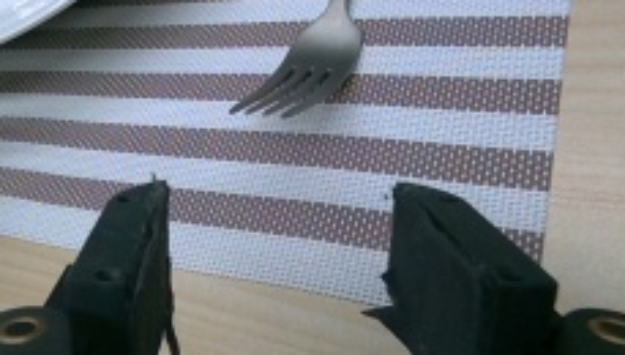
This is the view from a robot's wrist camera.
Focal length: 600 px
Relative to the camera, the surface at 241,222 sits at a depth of 0.17 meters.
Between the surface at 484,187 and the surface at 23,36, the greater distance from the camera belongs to the surface at 23,36.
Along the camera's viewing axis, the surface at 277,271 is 0.16 meters out.
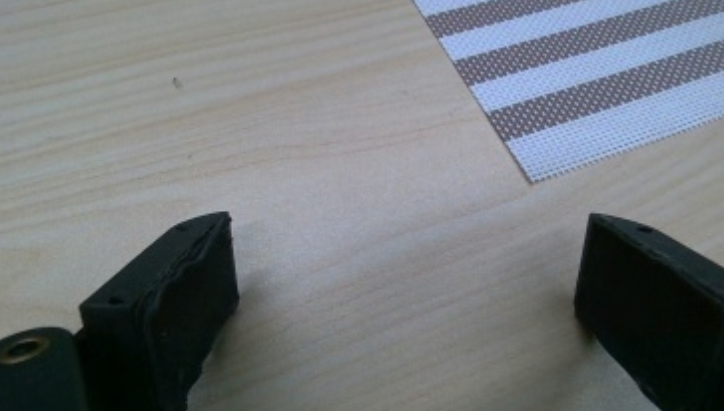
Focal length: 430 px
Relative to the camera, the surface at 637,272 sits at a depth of 0.07 meters.
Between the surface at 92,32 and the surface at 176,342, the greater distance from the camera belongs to the surface at 92,32.
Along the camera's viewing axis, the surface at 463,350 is 0.10 meters out.
